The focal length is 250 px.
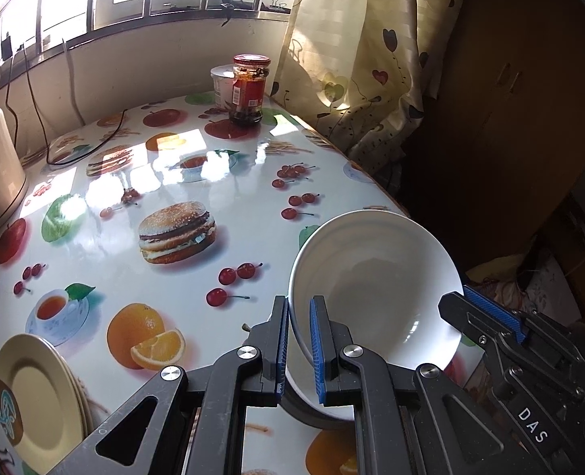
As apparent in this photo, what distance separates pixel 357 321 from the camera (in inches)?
6.07

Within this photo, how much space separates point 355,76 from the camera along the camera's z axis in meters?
0.531

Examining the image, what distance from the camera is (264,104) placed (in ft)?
1.686

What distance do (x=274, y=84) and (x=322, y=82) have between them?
126 millimetres

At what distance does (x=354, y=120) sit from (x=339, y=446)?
2.165 feet

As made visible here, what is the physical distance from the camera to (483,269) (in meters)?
0.748

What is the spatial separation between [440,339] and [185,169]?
14.32 inches

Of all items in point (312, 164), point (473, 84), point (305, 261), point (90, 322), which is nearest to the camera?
point (305, 261)

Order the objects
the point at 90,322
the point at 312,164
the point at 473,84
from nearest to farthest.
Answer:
1. the point at 90,322
2. the point at 312,164
3. the point at 473,84

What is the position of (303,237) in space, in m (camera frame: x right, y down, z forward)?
(0.014, 0.000, 0.294)

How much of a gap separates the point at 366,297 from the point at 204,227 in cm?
20.0

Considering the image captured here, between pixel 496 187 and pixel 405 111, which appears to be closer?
pixel 405 111

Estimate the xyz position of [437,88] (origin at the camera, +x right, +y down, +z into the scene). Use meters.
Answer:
(0.561, -0.584, 0.712)

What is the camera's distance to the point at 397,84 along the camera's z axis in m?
0.540

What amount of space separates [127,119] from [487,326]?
0.634m

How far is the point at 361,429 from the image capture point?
0.163ft

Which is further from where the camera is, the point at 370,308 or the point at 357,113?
the point at 357,113

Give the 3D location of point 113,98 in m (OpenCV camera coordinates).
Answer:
(-0.433, -0.336, 0.411)

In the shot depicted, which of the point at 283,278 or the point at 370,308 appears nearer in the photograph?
the point at 370,308

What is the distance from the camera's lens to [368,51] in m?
0.511

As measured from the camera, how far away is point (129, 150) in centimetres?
34.1

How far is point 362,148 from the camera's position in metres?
0.594

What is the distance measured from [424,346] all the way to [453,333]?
0.022 meters
